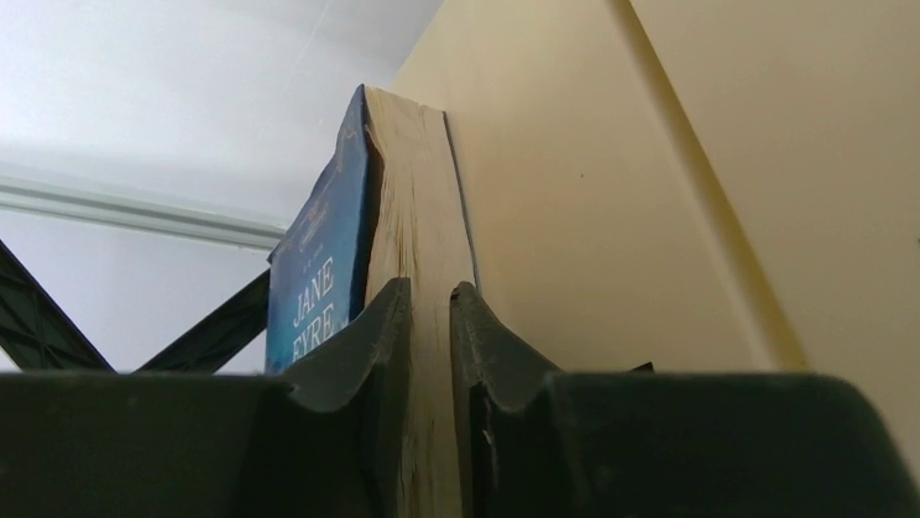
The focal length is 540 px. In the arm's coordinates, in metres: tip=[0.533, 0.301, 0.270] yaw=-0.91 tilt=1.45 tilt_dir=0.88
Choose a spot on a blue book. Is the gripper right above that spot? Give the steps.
Blue book: pixel (319, 257)
Going straight down, the gripper lands at: (487, 303)
Error right in the image: about -0.050 m
Error up in the image: about 0.025 m
Image right, in the arm's axes = (cos(yaw), sin(yaw)) = (cos(-0.91), sin(-0.91)) = (0.614, -0.790)
Image up, in the arm's axes = (-sin(yaw), cos(yaw)) = (0.790, 0.614)
Move = error right * image right + error up * image up = -0.050 * (0.614, -0.790) + 0.025 * (0.790, 0.614) = (-0.011, 0.055) m
Goal = tip + move = (0.533, 0.301) + (-0.011, 0.055) = (0.522, 0.356) m
Distance to move = sqrt((-0.011)^2 + 0.055^2) = 0.056 m
Lined up (within 0.02 m)? 0.056 >= 0.02, so no
